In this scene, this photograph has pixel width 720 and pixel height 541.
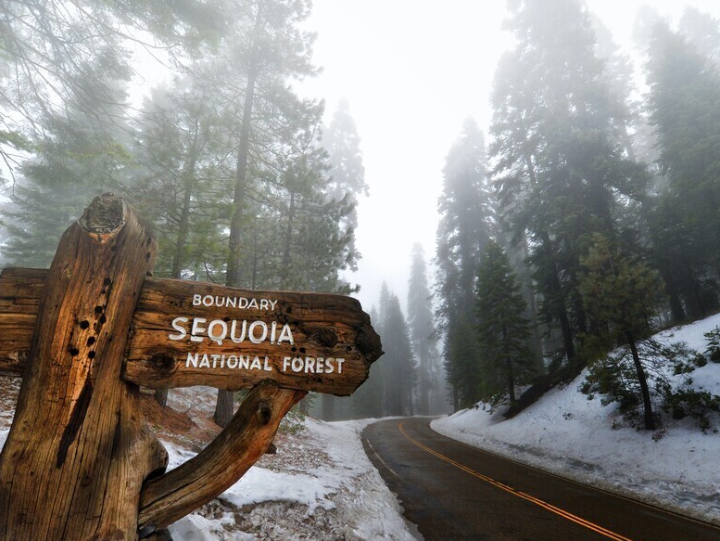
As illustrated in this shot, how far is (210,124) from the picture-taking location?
35.2 ft

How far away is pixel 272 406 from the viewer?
275 cm

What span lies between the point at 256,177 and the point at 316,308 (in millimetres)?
10335

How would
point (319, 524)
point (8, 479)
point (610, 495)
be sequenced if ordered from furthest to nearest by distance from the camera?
point (610, 495)
point (319, 524)
point (8, 479)

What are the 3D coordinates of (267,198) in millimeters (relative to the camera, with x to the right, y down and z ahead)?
(-3026, -2375, 12533)

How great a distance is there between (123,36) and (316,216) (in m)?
10.2

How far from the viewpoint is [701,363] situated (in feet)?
37.1

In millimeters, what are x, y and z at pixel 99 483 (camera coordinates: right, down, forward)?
(-1741, 1432, 2540)

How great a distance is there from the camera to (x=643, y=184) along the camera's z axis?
58.7 feet

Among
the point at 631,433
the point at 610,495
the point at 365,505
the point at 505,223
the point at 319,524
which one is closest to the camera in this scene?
the point at 319,524

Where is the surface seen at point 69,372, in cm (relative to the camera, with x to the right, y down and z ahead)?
(-196, 70, 260)

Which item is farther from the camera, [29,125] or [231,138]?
[231,138]

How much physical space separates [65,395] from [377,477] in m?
7.66

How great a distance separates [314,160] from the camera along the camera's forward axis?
1639cm

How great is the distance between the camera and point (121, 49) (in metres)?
8.86

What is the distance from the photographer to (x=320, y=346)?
2.86 meters

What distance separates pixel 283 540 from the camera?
4.13 metres

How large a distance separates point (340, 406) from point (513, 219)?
36.4 metres

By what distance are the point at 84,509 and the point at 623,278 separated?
1336 centimetres

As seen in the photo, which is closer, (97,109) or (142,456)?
(142,456)

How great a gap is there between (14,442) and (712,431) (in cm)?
1347

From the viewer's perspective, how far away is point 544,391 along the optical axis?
1747 centimetres

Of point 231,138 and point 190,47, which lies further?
point 231,138
